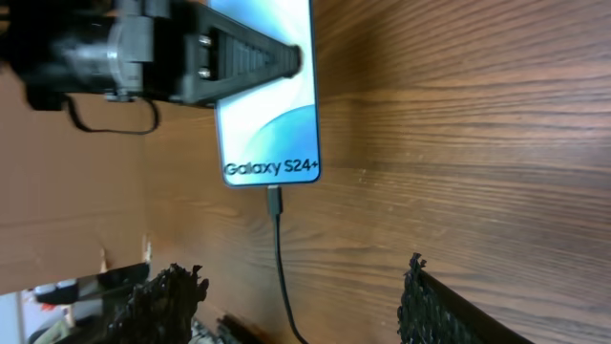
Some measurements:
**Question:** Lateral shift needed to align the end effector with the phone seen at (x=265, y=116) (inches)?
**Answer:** Estimate: 1.1 inches left.

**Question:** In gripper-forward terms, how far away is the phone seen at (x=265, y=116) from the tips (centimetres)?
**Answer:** 14.9 centimetres or so.

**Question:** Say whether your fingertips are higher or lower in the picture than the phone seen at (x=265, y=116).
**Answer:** In the picture, the fingertips appear lower than the phone seen at (x=265, y=116).

